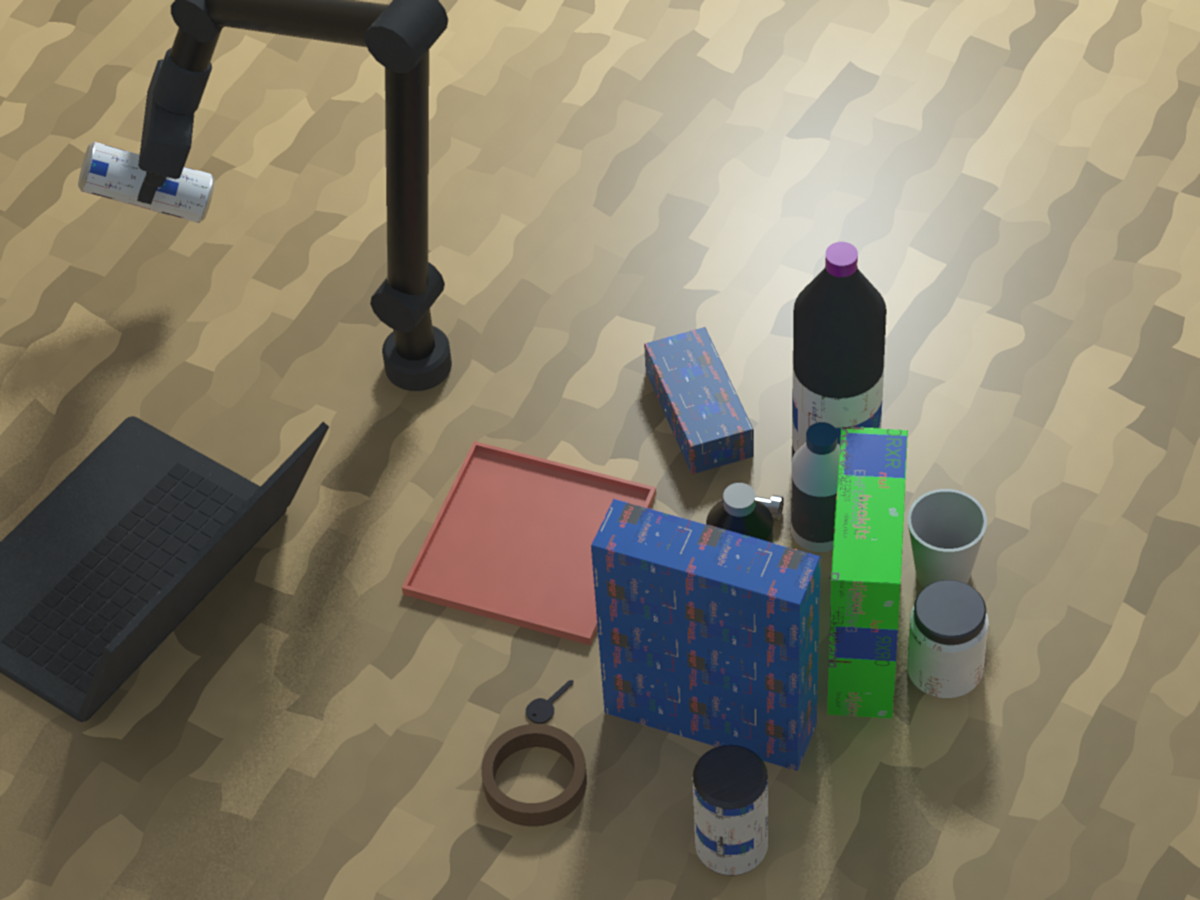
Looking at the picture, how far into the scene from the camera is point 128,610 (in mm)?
2735

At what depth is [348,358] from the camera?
9.655ft

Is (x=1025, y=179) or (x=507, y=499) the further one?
(x=1025, y=179)

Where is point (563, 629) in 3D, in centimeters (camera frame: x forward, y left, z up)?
(269.8, 3.5, -17.3)

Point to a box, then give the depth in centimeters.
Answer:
[866, 572], 247.3 centimeters

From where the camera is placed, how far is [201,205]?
2.927 meters

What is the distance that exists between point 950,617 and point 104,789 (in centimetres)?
80.3

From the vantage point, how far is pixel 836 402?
2.681m

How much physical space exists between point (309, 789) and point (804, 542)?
540 millimetres

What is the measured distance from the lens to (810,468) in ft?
8.764

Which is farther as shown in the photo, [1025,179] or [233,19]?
[1025,179]

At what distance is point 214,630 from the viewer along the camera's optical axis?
2.731 meters

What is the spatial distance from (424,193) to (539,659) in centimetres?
46.1

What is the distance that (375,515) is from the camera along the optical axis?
9.220 feet

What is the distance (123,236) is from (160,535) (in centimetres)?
43.1

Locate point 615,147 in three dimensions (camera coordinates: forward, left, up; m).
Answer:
(3.120, -0.017, 0.336)

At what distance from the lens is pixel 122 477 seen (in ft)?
9.320

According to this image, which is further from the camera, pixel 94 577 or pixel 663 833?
pixel 94 577
